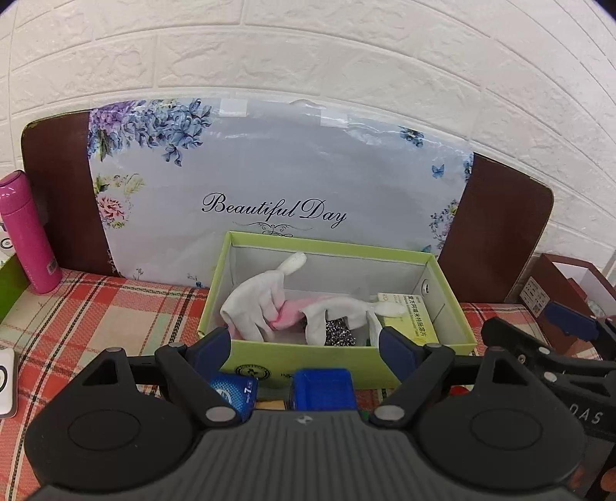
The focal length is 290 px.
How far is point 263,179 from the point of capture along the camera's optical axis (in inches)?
12.32

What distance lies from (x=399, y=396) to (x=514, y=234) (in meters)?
0.449

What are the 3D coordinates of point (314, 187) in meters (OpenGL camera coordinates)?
(0.012, 0.084, -0.322)

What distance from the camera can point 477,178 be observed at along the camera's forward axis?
12.62 inches

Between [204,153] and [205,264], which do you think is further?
[205,264]

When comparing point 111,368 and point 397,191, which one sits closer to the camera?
point 111,368

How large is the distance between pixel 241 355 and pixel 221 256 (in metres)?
0.121

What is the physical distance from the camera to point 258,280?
307mm

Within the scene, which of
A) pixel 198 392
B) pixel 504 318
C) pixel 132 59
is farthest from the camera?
pixel 504 318

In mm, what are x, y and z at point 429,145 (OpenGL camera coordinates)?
(148, 136, -296)

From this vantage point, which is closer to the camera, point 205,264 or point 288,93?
point 288,93

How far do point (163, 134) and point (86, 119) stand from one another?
12.3 centimetres

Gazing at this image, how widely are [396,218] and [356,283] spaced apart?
4.24 inches

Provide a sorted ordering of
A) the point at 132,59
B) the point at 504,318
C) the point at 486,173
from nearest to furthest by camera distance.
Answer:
1. the point at 132,59
2. the point at 486,173
3. the point at 504,318

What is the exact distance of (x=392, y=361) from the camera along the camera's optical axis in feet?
0.400

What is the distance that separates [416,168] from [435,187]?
0.125ft

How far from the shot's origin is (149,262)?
0.375 metres

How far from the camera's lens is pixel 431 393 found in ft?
0.226

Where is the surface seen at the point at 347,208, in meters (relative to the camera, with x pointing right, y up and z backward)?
(0.052, 0.064, -0.340)

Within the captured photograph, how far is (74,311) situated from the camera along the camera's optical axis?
309 mm

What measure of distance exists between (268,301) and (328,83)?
25.3cm

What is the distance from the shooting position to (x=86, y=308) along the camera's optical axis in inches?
12.57

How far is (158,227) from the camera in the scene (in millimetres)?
339
